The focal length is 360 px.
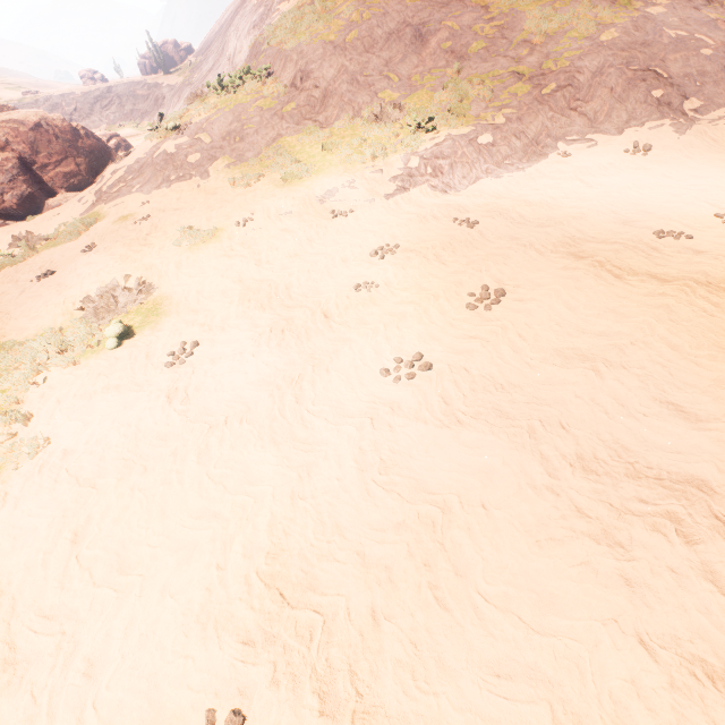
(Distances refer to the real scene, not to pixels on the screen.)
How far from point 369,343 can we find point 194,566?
3602mm

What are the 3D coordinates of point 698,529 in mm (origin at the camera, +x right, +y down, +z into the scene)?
(2897, 1441, 3127)

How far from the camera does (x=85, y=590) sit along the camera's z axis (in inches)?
135

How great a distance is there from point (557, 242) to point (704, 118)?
879cm

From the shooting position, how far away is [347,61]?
12578 millimetres

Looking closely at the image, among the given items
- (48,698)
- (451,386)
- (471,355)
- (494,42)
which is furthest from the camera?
(494,42)

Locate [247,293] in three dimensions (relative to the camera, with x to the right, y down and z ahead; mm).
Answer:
(-2319, -1383, 7312)

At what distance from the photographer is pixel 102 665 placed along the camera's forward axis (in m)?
2.99

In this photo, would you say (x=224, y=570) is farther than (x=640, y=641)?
Yes

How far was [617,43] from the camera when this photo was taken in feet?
39.0

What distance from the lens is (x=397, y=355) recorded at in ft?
17.7

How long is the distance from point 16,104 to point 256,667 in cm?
6780

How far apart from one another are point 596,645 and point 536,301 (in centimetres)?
468

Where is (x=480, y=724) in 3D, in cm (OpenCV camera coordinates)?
(80, 243, 244)

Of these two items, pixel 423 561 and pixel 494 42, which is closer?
pixel 423 561

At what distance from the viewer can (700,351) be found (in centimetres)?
470

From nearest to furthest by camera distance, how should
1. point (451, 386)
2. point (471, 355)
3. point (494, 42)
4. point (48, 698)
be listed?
point (48, 698), point (451, 386), point (471, 355), point (494, 42)

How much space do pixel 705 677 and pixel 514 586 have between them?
1213mm

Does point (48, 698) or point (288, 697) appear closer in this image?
point (288, 697)

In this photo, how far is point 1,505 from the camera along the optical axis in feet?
14.2

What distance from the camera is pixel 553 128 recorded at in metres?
11.2

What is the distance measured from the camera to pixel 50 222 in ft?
43.0

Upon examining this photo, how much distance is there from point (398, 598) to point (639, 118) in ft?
49.2
